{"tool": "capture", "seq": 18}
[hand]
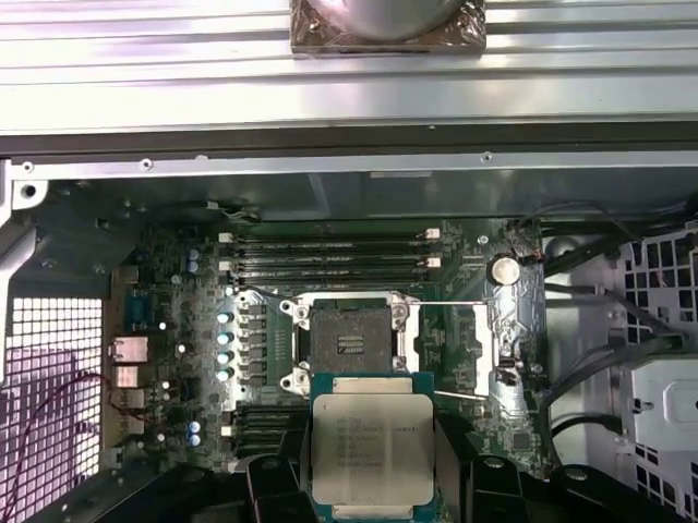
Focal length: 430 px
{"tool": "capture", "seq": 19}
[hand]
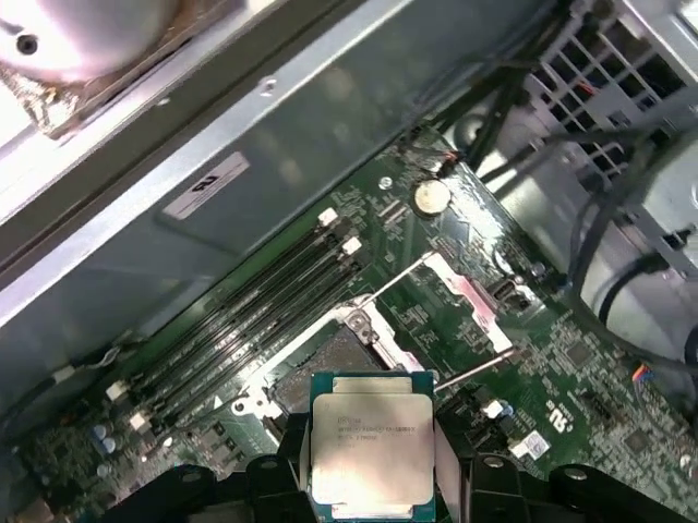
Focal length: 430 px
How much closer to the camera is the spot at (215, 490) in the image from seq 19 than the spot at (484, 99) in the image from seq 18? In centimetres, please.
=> 24.5 cm
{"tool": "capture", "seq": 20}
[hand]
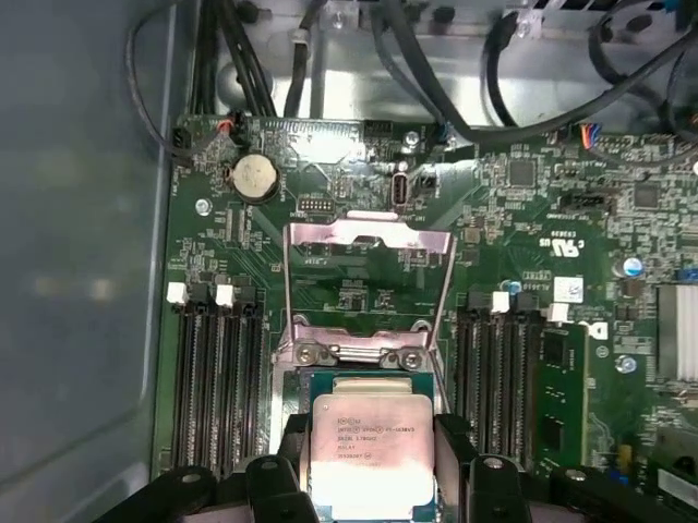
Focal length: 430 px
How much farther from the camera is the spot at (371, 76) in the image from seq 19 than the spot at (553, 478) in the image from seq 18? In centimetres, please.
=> 4.0 cm
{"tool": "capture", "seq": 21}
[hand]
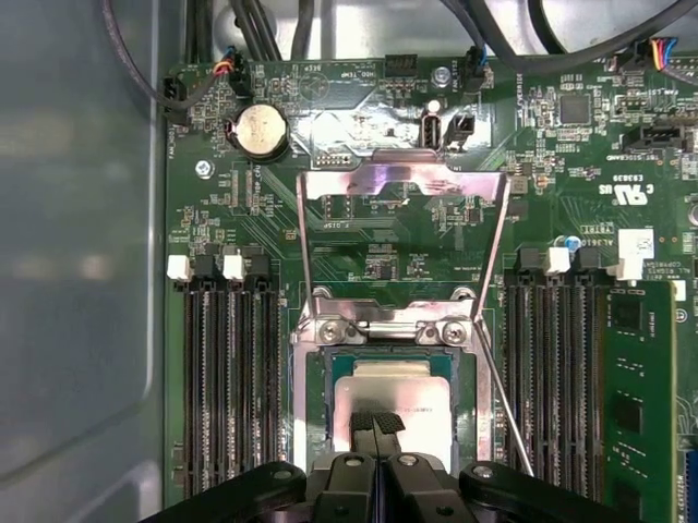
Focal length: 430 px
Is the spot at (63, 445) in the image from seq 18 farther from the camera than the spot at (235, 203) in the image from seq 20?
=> yep
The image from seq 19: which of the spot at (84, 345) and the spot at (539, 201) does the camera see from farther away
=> the spot at (539, 201)
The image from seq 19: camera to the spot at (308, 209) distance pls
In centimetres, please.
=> approximately 25.1 cm
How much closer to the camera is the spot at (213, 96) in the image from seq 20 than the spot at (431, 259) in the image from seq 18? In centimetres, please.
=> 8.4 cm
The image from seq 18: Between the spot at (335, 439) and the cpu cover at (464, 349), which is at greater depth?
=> the cpu cover at (464, 349)
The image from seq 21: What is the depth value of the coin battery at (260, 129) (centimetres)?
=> approximately 16.7 cm
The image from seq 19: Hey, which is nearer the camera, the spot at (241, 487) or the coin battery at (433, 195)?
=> the spot at (241, 487)
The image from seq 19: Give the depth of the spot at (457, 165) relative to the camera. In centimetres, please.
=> approximately 25.3 cm
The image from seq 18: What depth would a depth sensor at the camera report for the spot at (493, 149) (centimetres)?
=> approximately 17.3 cm
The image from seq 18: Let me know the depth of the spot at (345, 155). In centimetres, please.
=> approximately 17.5 cm
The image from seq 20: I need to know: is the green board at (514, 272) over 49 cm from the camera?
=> nope
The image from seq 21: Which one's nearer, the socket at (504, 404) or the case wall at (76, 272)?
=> the case wall
